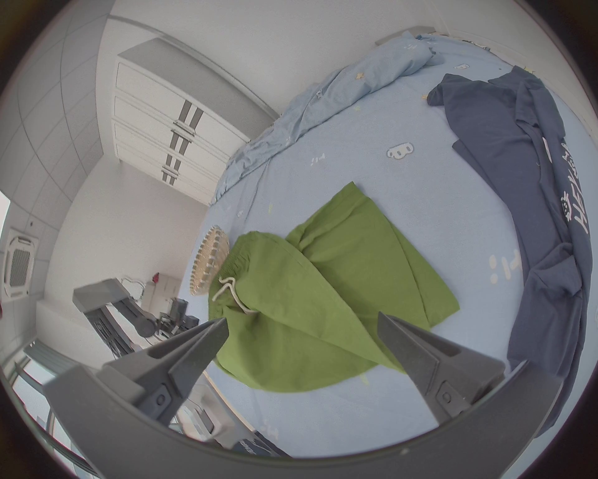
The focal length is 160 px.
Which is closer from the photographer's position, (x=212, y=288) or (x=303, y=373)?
(x=303, y=373)

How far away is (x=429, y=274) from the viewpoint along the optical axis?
0.15m

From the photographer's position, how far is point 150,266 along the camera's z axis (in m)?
2.26

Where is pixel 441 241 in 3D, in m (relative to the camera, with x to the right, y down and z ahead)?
(0.180, 0.002, 0.161)

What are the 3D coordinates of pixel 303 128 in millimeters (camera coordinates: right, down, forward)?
(20, -423, 544)

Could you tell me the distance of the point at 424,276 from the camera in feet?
0.51

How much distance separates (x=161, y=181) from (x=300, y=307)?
2.73 m

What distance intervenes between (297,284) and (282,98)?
5.724 ft

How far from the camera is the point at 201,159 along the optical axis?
4.703 feet

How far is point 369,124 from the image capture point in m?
0.33

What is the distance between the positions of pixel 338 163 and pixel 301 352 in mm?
391

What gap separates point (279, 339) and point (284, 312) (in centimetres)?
5.5

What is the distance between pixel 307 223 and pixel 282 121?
2.076 ft

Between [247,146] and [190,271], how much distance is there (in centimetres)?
87.2

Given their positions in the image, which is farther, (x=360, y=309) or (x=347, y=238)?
(x=347, y=238)

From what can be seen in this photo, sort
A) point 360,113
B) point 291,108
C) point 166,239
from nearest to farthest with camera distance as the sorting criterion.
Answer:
point 360,113 < point 291,108 < point 166,239

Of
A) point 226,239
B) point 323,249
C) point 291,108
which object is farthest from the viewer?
point 291,108

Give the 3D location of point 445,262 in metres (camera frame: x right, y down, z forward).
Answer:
(0.175, 0.027, 0.149)

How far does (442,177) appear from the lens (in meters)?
0.18

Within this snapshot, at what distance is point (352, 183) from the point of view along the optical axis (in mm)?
283

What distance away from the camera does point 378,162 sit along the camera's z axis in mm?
276

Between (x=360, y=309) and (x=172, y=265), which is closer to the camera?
(x=360, y=309)

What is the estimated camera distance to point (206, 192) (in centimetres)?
201.2
